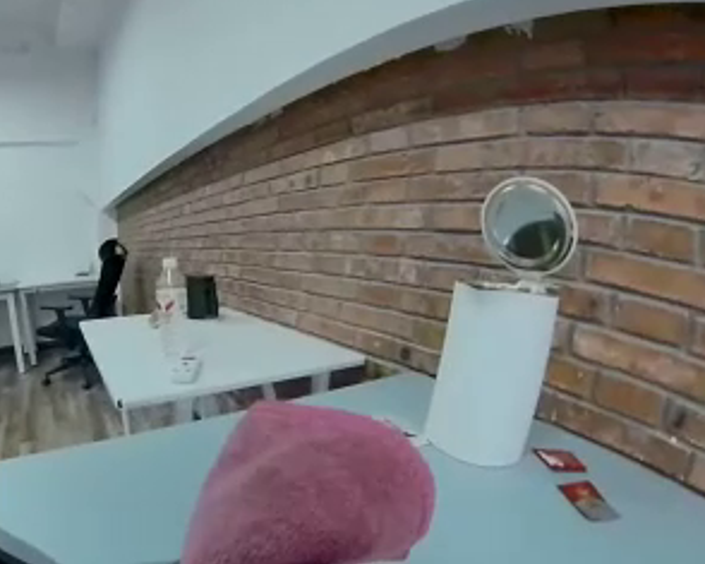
The direct distance between the pink cloth at 281,536 and the surface at 92,142 works out to 409.9cm.
The distance from the camera to the surface at 365,342 exceeds that to the pink cloth at 281,536 by 84.1cm.
Along the camera's viewing axis, the surface at 92,142 is 300.7cm out.
Of the surface at 226,174 and the surface at 137,339, the lower depth value goes to the surface at 137,339.
Relative to the camera, the surface at 51,406 sits at a depth of 161.7cm.
From the viewpoint of this photo, the surface at 495,375 is 43.3cm away.
